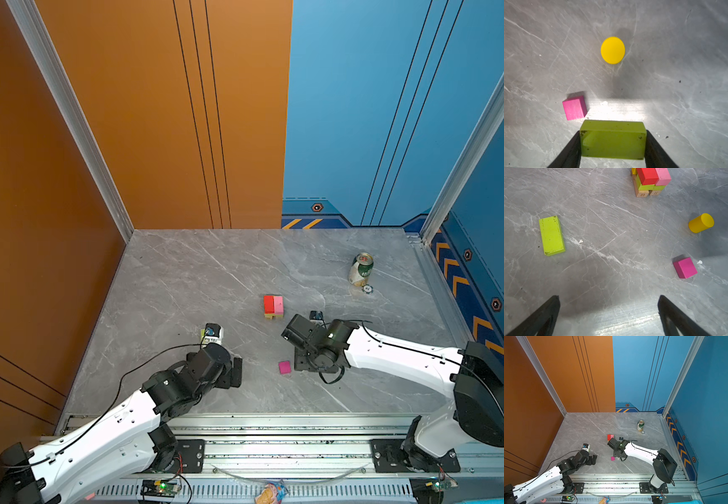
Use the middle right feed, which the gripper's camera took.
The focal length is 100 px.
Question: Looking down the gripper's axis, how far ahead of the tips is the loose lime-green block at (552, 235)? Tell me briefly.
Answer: Approximately 9.9 cm.

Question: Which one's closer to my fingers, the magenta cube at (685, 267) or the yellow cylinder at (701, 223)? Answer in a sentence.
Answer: The magenta cube sits closer.

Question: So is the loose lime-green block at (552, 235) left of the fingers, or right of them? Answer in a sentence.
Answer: Pretty sure it's left.

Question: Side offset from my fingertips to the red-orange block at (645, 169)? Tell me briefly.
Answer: Estimate: 7.6 cm to the right.

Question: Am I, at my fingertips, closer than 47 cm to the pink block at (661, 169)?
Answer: yes

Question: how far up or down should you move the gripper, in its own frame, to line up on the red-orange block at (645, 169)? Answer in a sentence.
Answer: Go 11.9 cm up.

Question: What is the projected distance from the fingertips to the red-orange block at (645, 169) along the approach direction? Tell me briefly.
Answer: Around 18.0 cm to go.

